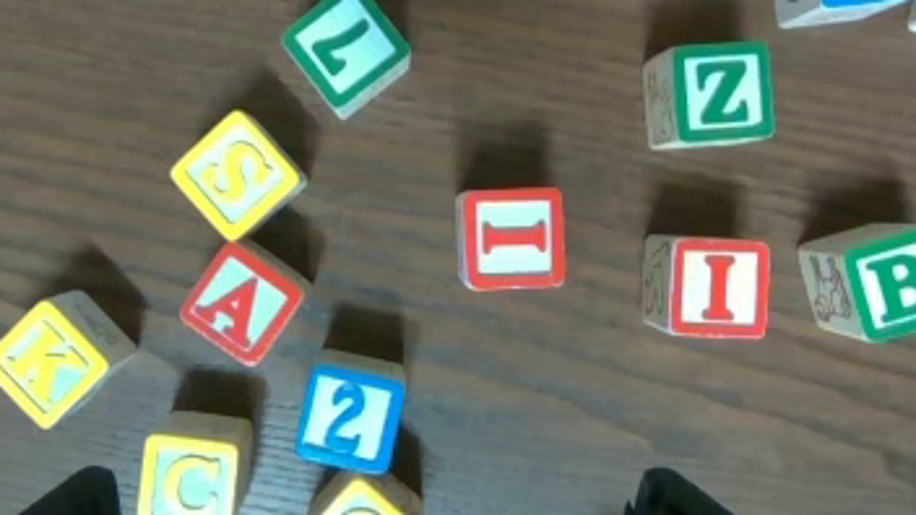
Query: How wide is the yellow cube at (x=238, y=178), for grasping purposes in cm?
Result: 3.1 cm
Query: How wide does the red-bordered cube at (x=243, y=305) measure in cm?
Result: 3.1 cm
